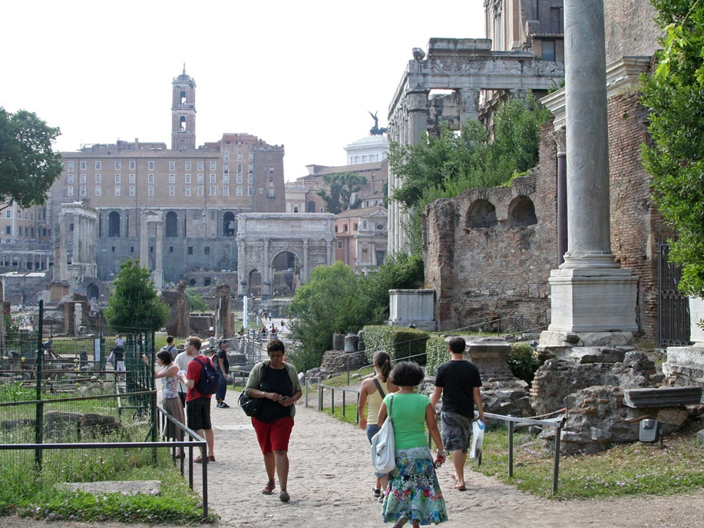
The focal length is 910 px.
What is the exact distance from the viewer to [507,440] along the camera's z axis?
32.0 ft

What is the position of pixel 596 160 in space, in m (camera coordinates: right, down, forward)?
(3.01, -1.28, 11.19)

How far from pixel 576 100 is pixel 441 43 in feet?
71.1

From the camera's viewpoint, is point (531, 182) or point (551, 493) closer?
point (551, 493)

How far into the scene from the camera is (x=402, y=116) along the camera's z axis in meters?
34.6

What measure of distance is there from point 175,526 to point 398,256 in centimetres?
1933

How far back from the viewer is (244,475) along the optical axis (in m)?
8.31

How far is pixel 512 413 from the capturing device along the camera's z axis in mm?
10742

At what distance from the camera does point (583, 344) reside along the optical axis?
10.9 metres

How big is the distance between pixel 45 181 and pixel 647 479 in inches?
1418

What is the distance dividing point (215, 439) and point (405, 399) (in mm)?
6140

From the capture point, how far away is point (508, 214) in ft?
65.2

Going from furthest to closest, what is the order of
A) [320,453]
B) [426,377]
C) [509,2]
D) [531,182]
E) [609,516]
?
[509,2] → [531,182] → [426,377] → [320,453] → [609,516]

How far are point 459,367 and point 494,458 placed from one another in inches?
67.4

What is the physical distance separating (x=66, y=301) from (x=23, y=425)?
38938 mm

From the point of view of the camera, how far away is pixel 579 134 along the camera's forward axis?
36.9 ft

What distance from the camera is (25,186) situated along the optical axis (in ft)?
124

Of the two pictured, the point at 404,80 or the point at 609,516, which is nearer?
the point at 609,516

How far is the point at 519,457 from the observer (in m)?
8.59

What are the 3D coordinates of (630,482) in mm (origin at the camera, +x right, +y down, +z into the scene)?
(2140, 1677, 6973)

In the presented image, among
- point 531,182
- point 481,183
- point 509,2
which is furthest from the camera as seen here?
point 509,2

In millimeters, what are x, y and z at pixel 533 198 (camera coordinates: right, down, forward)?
(3792, -1373, 19030)
